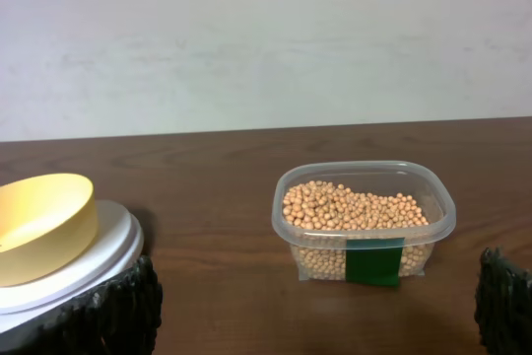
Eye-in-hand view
**To centre the pale yellow bowl @ <51, 248> in the photo, should the pale yellow bowl @ <51, 248> be slid left or right, as seen from the camera?**
right

**If the pale yellow bowl @ <51, 248> were pushed sideways toward the image's middle, would it go right or left?**
right

